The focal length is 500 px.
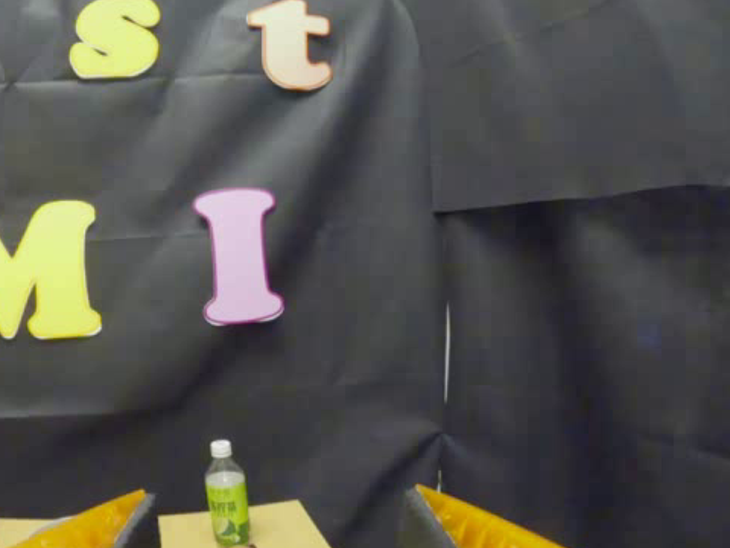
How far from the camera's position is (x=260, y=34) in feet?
3.408

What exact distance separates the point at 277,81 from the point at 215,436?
90.0cm

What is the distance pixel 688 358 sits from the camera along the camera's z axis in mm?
645

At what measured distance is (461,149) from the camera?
106.8 centimetres

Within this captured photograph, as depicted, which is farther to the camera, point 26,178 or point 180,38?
point 180,38

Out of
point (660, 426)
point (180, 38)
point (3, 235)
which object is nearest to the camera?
point (660, 426)

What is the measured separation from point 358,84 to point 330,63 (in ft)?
0.322

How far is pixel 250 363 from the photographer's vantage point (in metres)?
0.963

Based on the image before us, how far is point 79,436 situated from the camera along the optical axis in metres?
0.799

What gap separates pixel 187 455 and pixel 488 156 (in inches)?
37.39

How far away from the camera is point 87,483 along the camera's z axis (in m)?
0.793

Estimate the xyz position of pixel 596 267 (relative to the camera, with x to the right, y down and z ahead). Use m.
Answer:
(0.408, -0.020, 0.788)

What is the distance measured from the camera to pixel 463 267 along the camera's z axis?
1085mm

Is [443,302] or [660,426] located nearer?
[660,426]

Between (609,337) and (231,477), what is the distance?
662 millimetres

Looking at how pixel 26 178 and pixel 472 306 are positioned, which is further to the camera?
pixel 472 306

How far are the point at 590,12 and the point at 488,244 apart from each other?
0.605 metres

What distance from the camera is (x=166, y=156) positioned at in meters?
0.926

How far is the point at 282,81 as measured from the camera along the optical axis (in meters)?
1.046

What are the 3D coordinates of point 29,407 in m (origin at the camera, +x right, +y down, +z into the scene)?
(-0.646, 0.292, 0.759)

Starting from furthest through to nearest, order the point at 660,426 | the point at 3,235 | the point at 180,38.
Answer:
the point at 180,38
the point at 3,235
the point at 660,426

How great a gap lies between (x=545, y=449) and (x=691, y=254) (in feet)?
1.655

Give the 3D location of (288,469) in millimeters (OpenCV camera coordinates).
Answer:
(-153, 476, 968)
